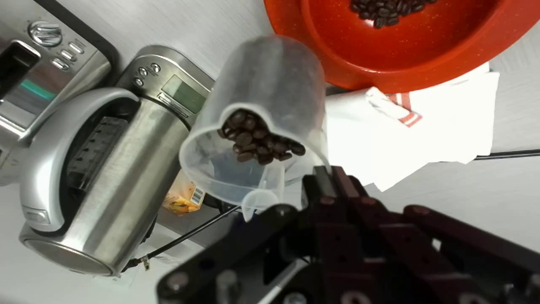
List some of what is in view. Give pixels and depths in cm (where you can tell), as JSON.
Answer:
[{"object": "greyish see-through jar", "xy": [274, 80]}, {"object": "red bowl", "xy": [392, 48], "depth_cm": 32.8}]

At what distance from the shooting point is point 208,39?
393 mm

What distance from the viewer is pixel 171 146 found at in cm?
47.6

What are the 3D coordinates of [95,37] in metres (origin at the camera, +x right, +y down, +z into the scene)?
(-0.231, -0.152, 0.410)

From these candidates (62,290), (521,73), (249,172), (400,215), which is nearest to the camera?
(400,215)

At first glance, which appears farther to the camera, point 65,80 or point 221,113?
point 65,80

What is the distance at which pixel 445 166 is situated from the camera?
0.53 metres

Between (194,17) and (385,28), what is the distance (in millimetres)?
220

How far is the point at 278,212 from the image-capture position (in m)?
0.12

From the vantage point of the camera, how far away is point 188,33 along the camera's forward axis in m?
0.39

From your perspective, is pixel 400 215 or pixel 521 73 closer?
pixel 400 215

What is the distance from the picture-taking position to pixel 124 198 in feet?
1.37

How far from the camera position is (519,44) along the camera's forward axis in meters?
0.34

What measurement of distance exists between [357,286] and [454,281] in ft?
0.08

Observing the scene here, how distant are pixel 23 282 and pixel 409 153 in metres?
0.68

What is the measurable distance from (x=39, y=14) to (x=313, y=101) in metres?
0.37

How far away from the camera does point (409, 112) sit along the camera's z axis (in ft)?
1.33

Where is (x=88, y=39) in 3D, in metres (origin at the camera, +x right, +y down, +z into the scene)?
(-0.233, -0.145, 0.398)
